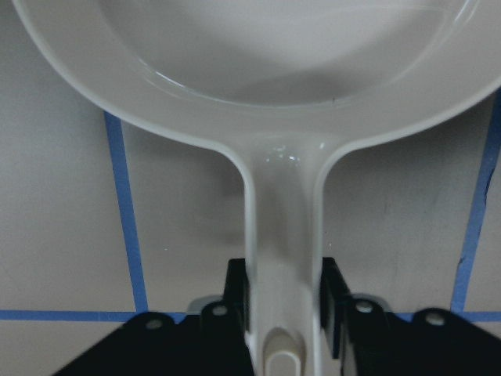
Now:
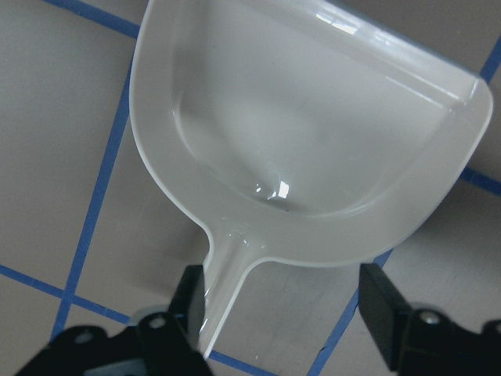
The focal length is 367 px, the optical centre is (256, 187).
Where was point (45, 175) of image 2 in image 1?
[54, 191]
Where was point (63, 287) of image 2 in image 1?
[133, 307]
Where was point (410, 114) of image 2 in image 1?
out of view
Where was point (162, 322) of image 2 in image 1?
on the gripper
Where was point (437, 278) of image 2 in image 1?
out of view
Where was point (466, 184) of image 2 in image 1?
out of view
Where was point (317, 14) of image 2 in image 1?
out of view
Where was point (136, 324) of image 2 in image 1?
on the gripper
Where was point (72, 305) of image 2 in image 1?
hidden
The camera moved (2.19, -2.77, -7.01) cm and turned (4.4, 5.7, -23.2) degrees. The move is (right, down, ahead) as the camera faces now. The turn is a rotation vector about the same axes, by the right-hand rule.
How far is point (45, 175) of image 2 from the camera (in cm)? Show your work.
Same point in image 1: (54, 191)
Lens distortion: small
With the camera's turn undone = (54, 191) rotated by (-4.4, -5.7, 23.2) degrees = (16, 127)
Shift in y = 127 − 175 = -48 px
Pixels from centre = 127 − 187 = -60 px
Depth = (focal length × move down − pixels from centre × move ahead) ÷ shift = (367 × (-2.77) − (-60) × (-7.01)) ÷ (-48) = (-1016.59 − 420.6) ÷ (-48) = -1437.19 ÷ (-48) = 29.9 cm
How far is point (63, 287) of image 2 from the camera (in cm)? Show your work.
Same point in image 1: (133, 307)
Lens distortion: small
With the camera's turn undone = (133, 307) rotated by (-4.4, -5.7, 23.2) degrees = (42, 274)
Shift in x = 42 − 63 = -21 px
Pixels from centre = 42 − 256 = -214 px
Depth = (focal length × move right − pixels from centre × move ahead) ÷ shift = (367 × 2.19 − (-214) × (-7.01)) ÷ (-21) = (803.73 − 1500.14) ÷ (-21) = -696.41 ÷ (-21) = 33.2 cm
